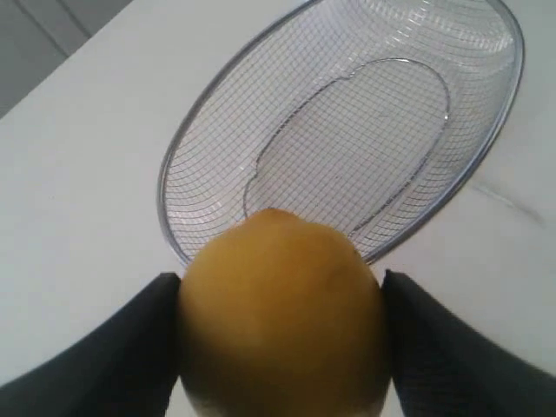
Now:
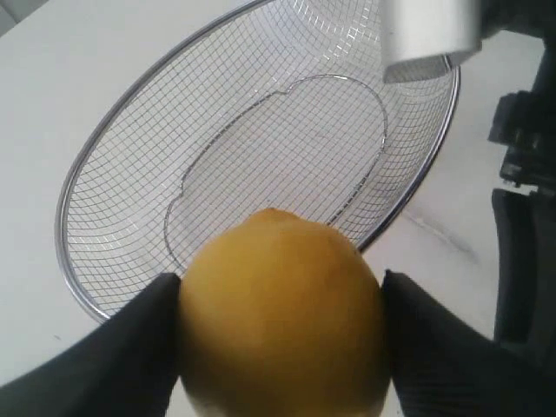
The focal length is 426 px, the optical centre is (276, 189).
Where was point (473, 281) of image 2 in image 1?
[541, 244]
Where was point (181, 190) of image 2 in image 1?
[256, 171]
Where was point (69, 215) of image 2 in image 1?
[167, 192]
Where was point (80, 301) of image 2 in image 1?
[184, 263]
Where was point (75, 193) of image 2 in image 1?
[169, 175]
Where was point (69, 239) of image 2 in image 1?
[169, 213]
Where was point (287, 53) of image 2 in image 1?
[349, 41]
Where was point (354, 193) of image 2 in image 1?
[420, 166]
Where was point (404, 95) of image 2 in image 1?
[466, 73]
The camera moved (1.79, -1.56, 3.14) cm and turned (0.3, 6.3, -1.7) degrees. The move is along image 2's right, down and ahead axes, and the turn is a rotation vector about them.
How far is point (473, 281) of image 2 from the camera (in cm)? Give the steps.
Same point in image 1: (541, 244)
Lens distortion: small
Corrected for the turn = (541, 244) rotated by (-0.3, -6.3, 1.7) degrees = (478, 250)
Shift in y = 250 - 281 = -31 px
Pixels from centre = 250 - 189 = 61 px
Depth = (focal length * move down - pixels from centre * move ahead) / shift = (426 * (-1.56) - 61 * 3.14) / (-31) = (-664.56 - 191.54) / (-31) = -856.1 / (-31) = 27.6 cm
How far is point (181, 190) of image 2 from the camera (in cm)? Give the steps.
Same point in image 1: (256, 171)
Lens distortion: small
Corrected for the turn = (256, 171) rotated by (-0.3, -6.3, 1.7) degrees = (209, 172)
Shift in x = 209 - 181 = 28 px
Pixels from centre = 209 - 276 = -67 px
Depth = (focal length * move right - pixels from centre * move ahead) / shift = (426 * 1.79 - (-67) * 3.14) / 28 = (762.54 - (-210.38)) / 28 = 972.92 / 28 = 34.7 cm
